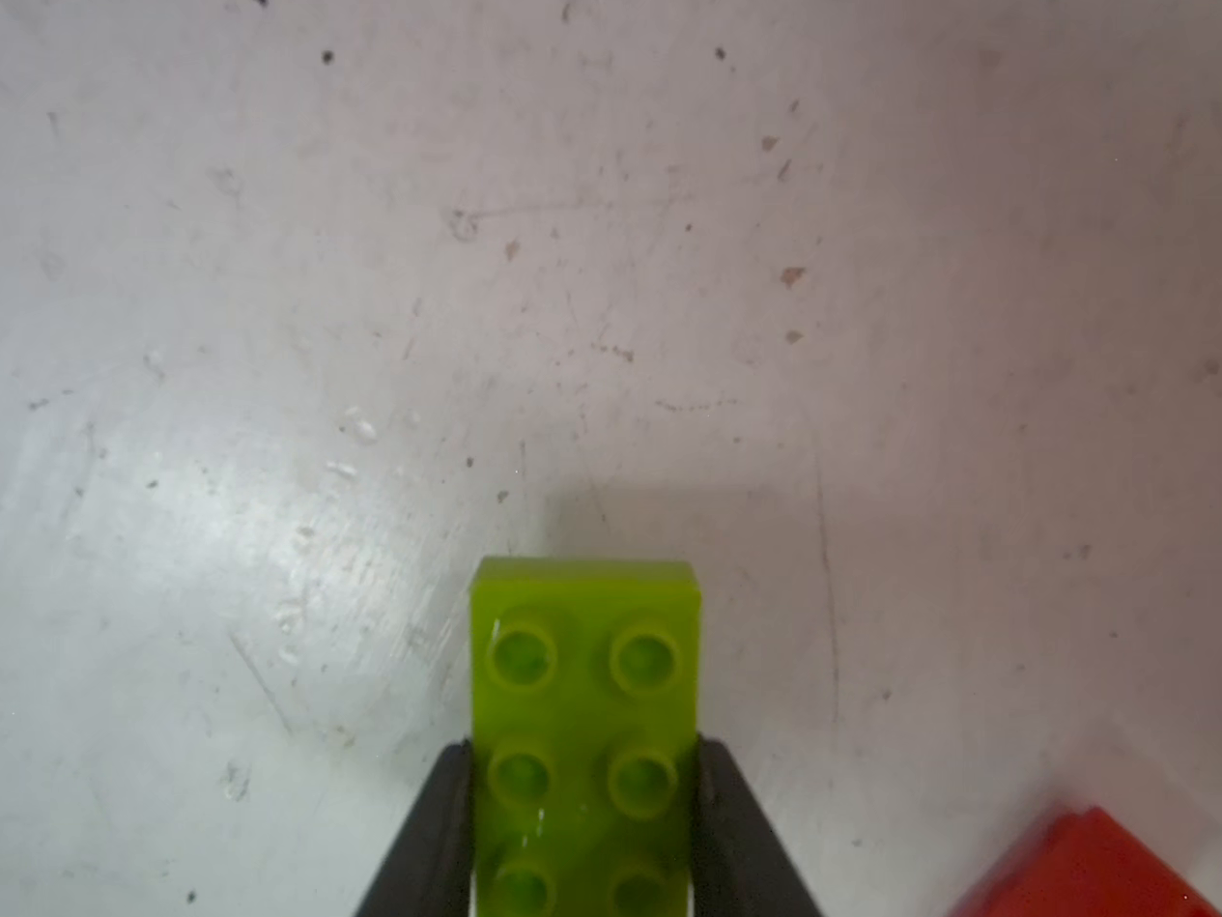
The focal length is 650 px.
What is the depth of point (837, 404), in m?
0.112
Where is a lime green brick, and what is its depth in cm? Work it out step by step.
Location: (583, 633)
Edge pixels: (476, 775), (694, 775)
Size in the image = 694 - 476 = 218 px
True size ≈ 2.9 cm
Depth = focal length * true size / size in the image = 650 * 2.9 / 218 = 8.6 cm
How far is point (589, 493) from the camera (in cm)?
11.3
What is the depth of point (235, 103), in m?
0.104
